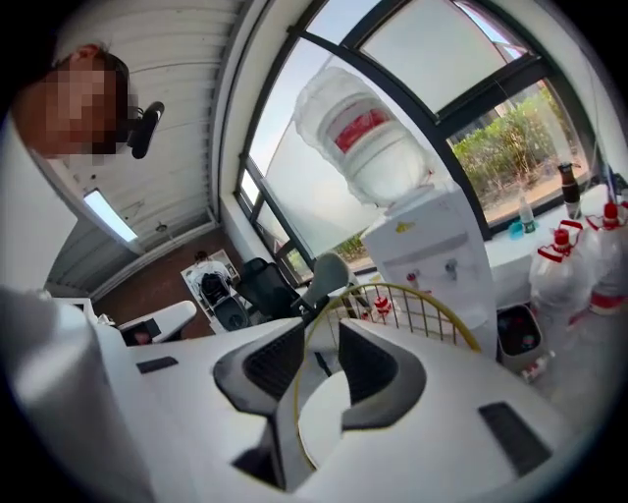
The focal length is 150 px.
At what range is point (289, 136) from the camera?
1.19m

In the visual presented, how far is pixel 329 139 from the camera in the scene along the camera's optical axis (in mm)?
375

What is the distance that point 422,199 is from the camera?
29.1 cm

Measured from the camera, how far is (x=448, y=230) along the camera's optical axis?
10.22 inches

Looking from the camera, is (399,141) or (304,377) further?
(304,377)

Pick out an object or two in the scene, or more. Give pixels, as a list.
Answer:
- cushion (319, 421)

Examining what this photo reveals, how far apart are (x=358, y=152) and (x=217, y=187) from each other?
2.69m

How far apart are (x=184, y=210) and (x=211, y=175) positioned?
1.09 meters

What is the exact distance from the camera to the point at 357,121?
0.30 m

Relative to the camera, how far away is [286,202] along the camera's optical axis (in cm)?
170.9

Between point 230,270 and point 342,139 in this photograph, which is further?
point 230,270

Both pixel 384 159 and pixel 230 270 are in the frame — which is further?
pixel 230 270

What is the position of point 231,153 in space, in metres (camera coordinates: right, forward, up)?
(-1.172, 1.612, 1.264)

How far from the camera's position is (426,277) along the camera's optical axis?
337 millimetres

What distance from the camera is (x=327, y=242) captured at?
157.6 centimetres

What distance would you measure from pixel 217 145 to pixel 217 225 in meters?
1.97

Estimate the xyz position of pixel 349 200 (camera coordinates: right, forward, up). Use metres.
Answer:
(0.253, 1.152, 0.382)

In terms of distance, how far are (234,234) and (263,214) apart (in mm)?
922
